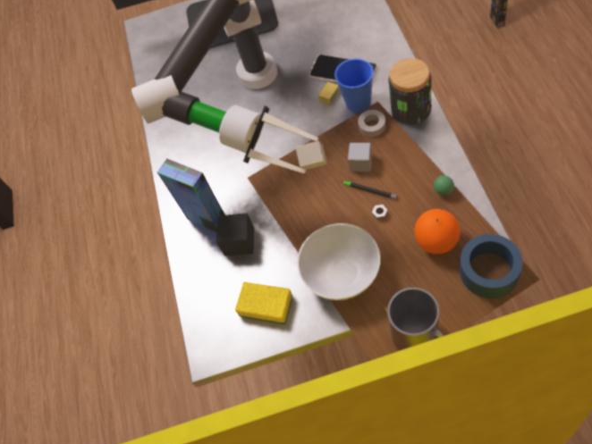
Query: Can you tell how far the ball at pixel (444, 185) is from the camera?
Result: 1.3 meters
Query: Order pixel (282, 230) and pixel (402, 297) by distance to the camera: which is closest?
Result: pixel (402, 297)
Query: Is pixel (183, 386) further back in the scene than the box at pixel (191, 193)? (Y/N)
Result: Y
